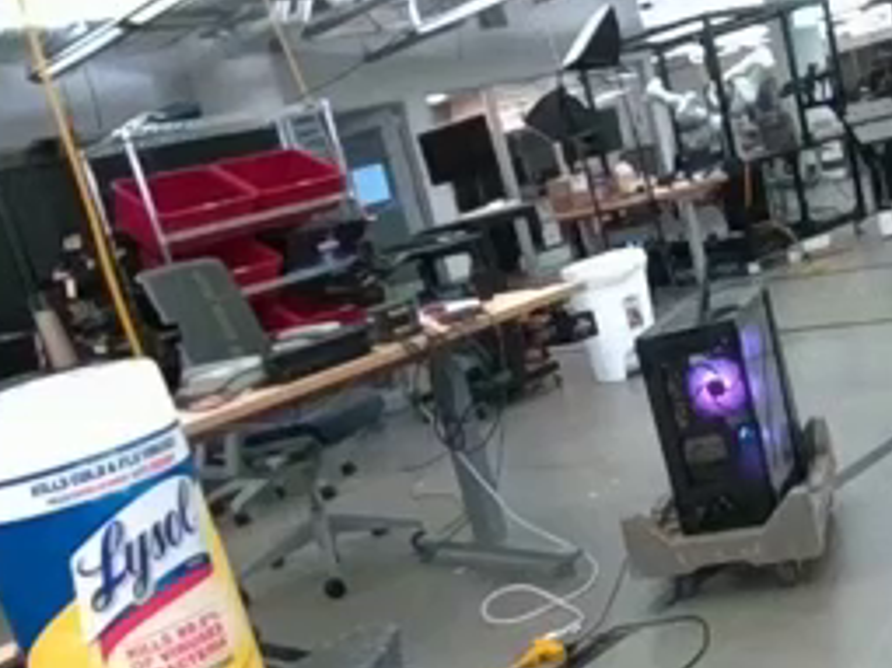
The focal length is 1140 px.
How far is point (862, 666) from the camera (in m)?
2.173
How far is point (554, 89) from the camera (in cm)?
463.3
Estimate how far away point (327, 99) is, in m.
4.814
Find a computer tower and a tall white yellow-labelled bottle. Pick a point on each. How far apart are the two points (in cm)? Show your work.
Computer tower: pixel (715, 375), depth ≈ 250.9 cm
Tall white yellow-labelled bottle: pixel (68, 463), depth ≈ 50.3 cm
Difference in the image plane ≈ 57.9 cm
Depth difference = 250.9 - 50.3 = 200.6 cm
Distance = √(difference in the image plane² + depth difference²) = √(57.9² + 200.6²) = 208.8 cm
